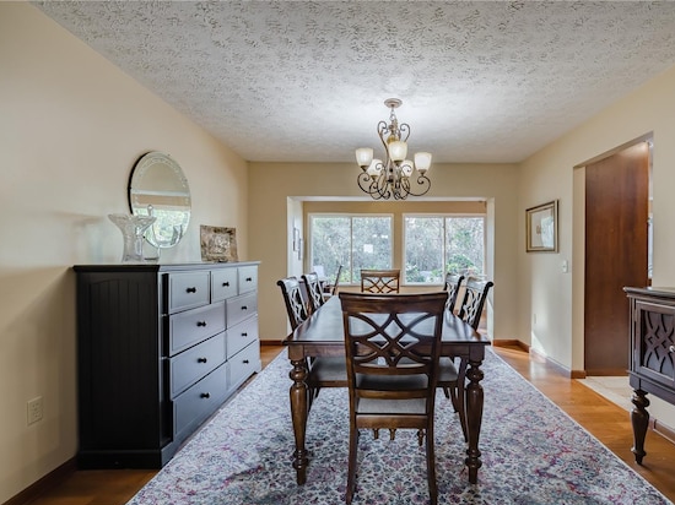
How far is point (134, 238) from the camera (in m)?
2.320
